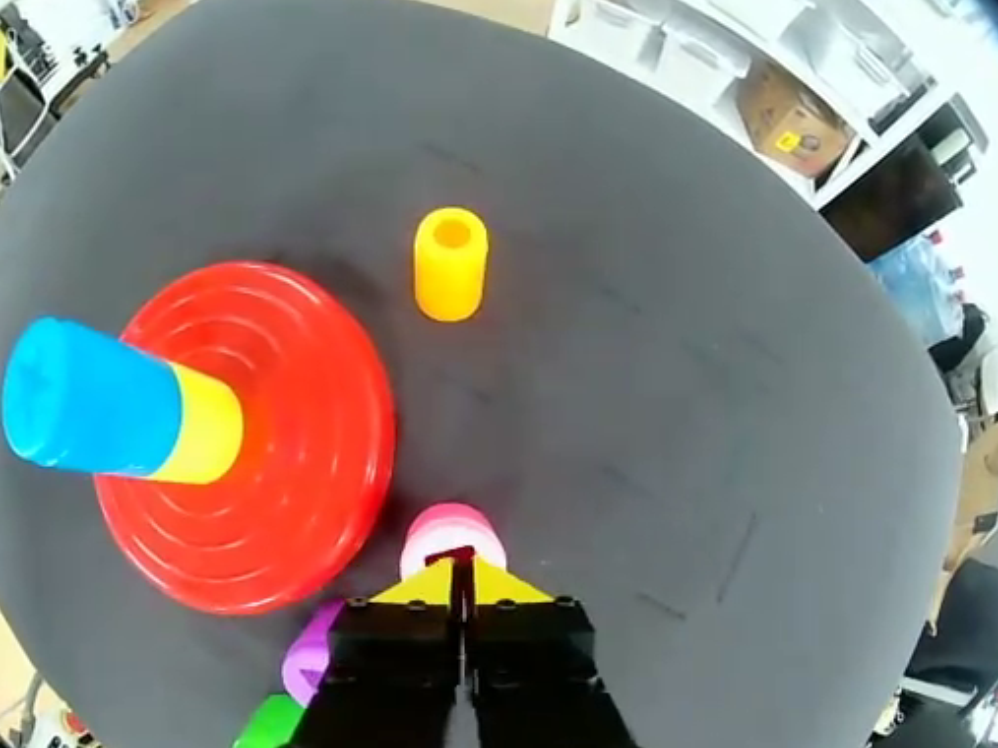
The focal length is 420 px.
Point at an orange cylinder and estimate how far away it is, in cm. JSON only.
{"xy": [449, 268], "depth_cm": 15.1}
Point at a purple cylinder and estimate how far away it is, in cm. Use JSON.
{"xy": [304, 662], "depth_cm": 11.7}
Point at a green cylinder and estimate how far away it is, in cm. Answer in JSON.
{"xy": [270, 729], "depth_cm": 12.9}
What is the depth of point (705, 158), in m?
0.23
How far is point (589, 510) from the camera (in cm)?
18.6
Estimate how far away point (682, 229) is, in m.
0.21
